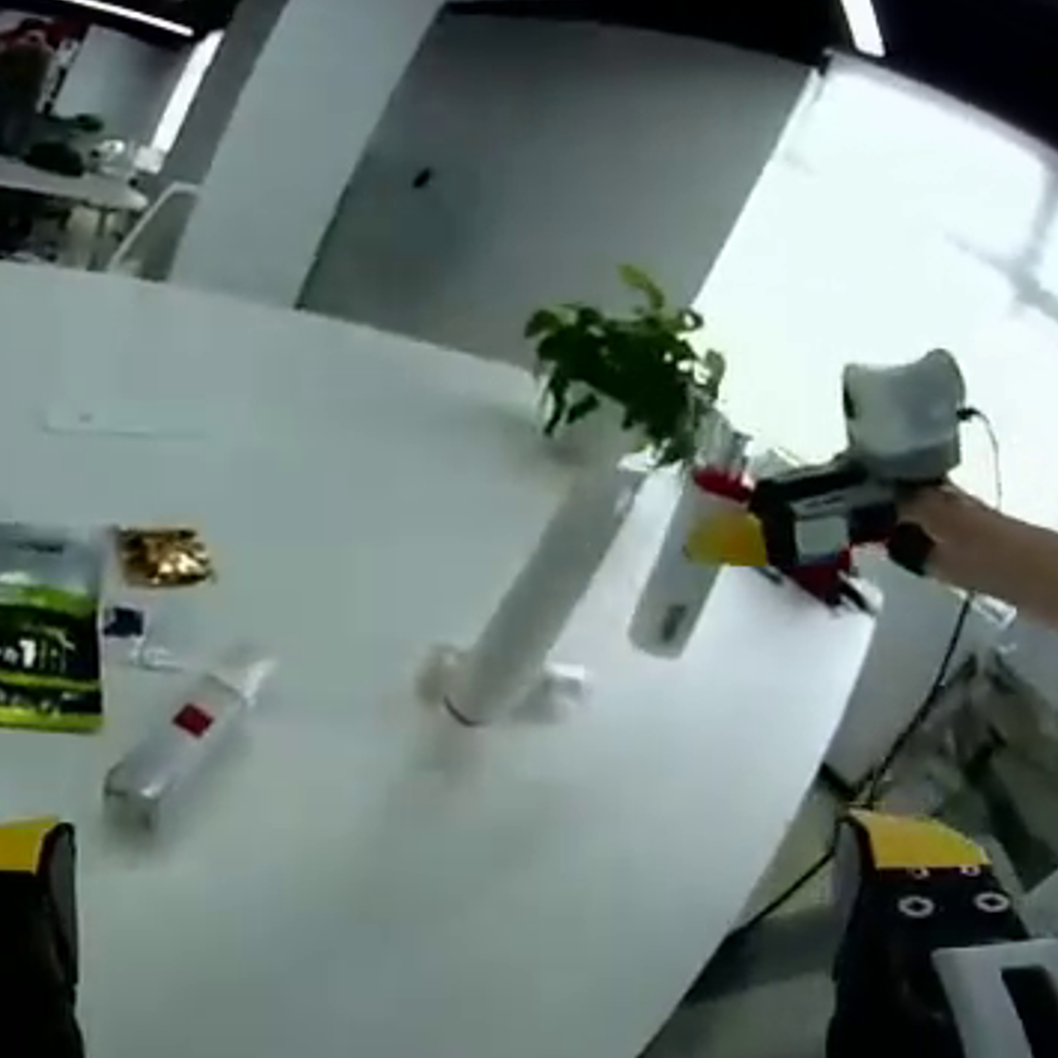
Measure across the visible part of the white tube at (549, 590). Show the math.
Real size: about 15.3 cm
Endpoints: (465, 719), (627, 473)
Size in the image = sqrt((627 - 465)^2 + (719 - 473)^2) = 295 px
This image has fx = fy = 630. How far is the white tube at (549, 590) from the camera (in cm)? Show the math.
Distance from the camera = focal length * real size / size in the image = 630 * 15.3 / 295 = 32.7 cm
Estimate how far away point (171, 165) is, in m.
2.431
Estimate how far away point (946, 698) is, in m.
1.592
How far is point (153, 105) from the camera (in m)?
4.222
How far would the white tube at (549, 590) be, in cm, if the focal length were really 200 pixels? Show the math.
Distance from the camera = focal length * real size / size in the image = 200 * 15.3 / 295 = 10.4 cm
